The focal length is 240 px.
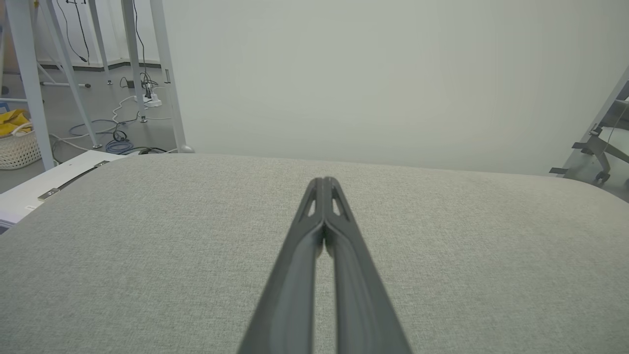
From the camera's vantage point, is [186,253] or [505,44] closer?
[186,253]

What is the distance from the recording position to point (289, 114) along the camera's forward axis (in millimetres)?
648

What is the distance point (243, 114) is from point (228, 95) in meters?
0.061

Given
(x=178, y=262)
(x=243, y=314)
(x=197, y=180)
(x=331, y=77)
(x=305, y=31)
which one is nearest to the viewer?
(x=243, y=314)

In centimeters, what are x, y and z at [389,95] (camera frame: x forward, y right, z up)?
(61.7, 19.4, 18.9)

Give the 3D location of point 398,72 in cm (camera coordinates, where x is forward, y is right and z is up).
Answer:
(58.7, 20.8, 23.8)

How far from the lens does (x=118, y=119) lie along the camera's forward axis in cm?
143.9

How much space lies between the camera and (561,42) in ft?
1.789

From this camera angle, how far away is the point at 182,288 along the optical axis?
0.218 meters

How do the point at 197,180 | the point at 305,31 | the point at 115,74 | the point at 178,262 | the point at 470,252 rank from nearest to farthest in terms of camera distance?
the point at 178,262
the point at 470,252
the point at 197,180
the point at 305,31
the point at 115,74

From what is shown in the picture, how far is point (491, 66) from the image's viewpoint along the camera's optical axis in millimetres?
577

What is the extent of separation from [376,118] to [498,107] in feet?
1.077

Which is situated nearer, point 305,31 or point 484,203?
point 484,203

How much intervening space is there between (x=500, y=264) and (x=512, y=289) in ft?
0.105

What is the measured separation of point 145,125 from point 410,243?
163.0 cm

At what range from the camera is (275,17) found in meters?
0.530

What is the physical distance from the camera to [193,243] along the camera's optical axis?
10.31 inches

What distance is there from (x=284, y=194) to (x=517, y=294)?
292 mm

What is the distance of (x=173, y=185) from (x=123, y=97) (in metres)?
2.018

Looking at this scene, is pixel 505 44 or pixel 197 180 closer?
pixel 197 180

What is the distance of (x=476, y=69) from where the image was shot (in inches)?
22.92

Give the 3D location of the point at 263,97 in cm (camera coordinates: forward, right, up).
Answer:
(62.6, -13.2, 18.6)

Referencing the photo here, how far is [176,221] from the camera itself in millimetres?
288
